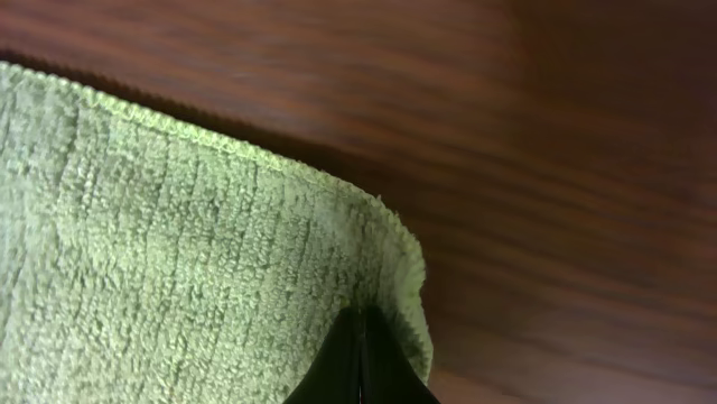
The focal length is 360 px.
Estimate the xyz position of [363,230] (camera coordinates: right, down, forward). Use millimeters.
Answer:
(2, 7, 91)

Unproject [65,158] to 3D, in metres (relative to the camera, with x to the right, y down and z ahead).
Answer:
(-0.070, -0.010, 0.088)

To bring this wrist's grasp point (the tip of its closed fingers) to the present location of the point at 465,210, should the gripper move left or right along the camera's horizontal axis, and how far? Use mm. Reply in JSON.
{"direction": "right", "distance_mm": 29}

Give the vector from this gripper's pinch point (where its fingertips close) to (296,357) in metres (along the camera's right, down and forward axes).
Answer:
(-0.015, 0.007, 0.001)

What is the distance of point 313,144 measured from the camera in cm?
9.1

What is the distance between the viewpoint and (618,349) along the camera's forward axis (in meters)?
0.100

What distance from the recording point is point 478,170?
92mm

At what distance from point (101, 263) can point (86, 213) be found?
0.013 metres

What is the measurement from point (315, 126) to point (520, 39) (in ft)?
0.179

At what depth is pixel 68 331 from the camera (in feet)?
0.308

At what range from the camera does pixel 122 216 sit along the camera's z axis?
0.090 metres

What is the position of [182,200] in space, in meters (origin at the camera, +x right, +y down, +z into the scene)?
(-0.043, 0.000, 0.090)

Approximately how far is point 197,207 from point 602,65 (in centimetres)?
10.6

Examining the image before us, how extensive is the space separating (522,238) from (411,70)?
0.170 feet

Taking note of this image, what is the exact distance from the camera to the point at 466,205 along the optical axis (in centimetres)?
9.4

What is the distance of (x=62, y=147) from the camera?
87mm

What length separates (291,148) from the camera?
0.091m

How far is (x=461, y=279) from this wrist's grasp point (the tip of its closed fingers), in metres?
0.031

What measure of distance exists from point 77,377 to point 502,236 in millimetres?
119

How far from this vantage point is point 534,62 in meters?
0.089

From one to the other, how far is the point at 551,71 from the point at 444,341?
7.5 cm
